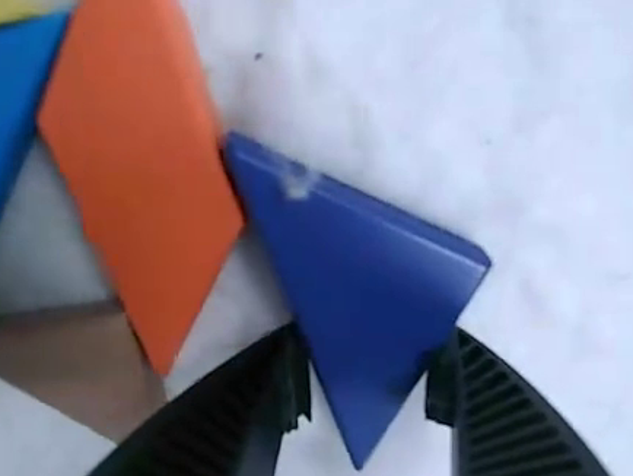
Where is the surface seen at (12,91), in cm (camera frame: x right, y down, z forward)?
(-4.4, -2.1, 10.0)

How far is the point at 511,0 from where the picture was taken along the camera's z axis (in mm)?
102

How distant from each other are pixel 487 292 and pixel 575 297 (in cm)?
1.6

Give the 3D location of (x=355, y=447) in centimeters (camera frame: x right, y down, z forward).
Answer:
(0.7, 3.9, 12.1)

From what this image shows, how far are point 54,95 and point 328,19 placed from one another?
43 millimetres

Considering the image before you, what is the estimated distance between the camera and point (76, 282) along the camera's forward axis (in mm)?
122

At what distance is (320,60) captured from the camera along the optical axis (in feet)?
0.351

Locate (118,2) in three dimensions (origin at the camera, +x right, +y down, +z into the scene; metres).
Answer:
(-0.027, -0.033, 0.096)

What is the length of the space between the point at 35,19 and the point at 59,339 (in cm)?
5.2

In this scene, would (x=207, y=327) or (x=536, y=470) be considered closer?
(x=536, y=470)

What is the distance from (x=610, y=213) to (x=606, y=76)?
0.023 meters

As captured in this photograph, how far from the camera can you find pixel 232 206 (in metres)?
0.105

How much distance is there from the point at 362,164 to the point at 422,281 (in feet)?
0.073

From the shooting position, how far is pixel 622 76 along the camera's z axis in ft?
0.341

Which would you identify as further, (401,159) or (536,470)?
(401,159)

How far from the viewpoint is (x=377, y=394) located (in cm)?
11.7

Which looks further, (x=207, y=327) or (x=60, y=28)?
(x=207, y=327)

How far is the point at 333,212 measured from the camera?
4.10 inches

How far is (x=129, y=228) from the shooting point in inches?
4.25

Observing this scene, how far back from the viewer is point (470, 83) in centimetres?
10.6

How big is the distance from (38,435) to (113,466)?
0.157ft
